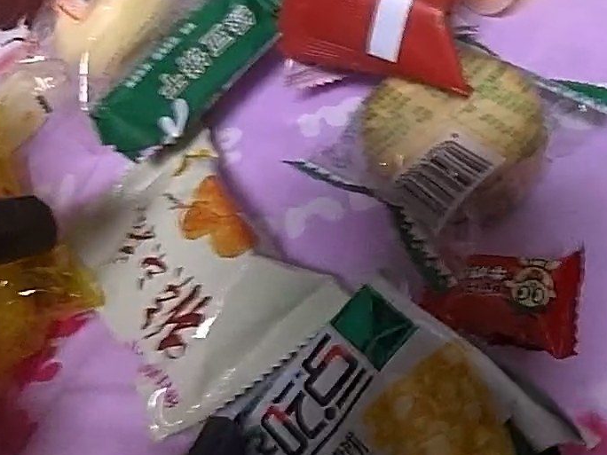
Smaller in real life: the red snack bag at <509, 301> or the beige snack at <450, 152>?
red snack bag
As seen in the frame, should the beige snack at <450, 152> be carried up or down to reach the red snack bag at <509, 301>?
down
which direction does the red snack bag at <509, 301> have to move sideways to be centered in the pic?
left
